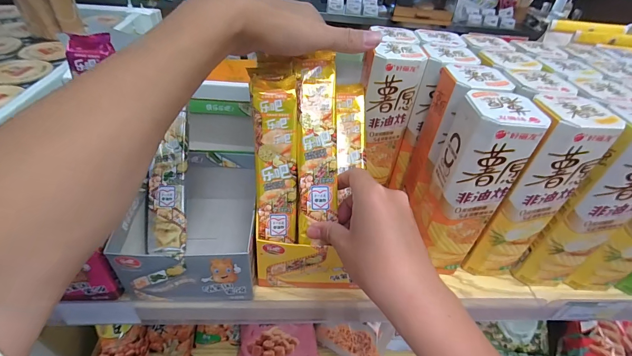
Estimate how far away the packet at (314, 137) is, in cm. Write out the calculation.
Edges: (305, 57), (305, 244)
Actual size: about 18.7 cm
Size in the image = 244 - 57 = 187 px
Focal length: about 320 px
Depth = focal length * actual size / size in the image = 320 * 18.7 / 187 = 32.0 cm
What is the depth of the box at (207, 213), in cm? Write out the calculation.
Edges: (103, 249), (253, 248)
Actual size: about 17.6 cm
Size in the image = sqrt((253 - 103)^2 + (249 - 248)^2) = 150 px
Depth = focal length * actual size / size in the image = 320 * 17.6 / 150 = 37.5 cm
